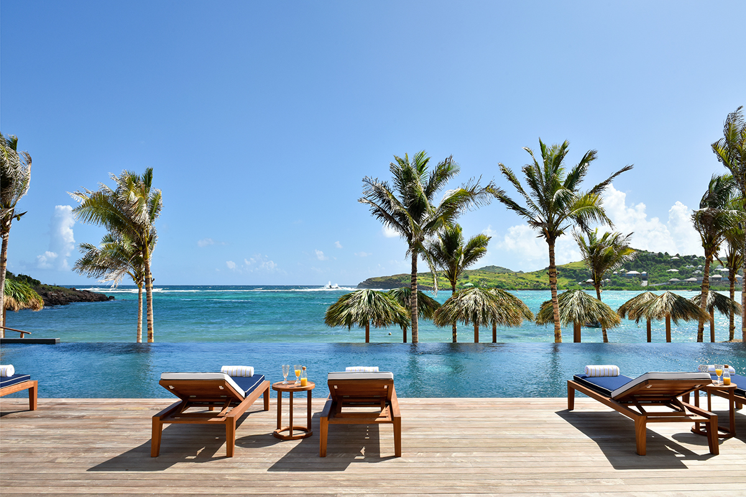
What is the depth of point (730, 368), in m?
4.574
